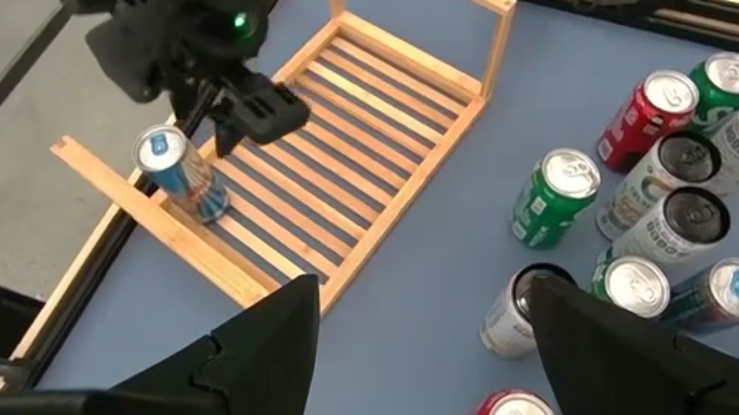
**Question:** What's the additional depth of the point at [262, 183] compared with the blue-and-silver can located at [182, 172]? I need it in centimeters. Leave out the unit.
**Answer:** 13.5

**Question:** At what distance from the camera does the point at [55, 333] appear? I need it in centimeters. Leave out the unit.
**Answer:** 52.1

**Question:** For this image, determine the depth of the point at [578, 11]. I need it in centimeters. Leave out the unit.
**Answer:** 71.5

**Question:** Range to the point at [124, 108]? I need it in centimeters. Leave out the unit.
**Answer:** 162.1

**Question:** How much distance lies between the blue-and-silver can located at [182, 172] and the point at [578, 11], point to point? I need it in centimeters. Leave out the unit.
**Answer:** 61.4

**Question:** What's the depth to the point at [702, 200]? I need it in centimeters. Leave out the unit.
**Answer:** 40.0

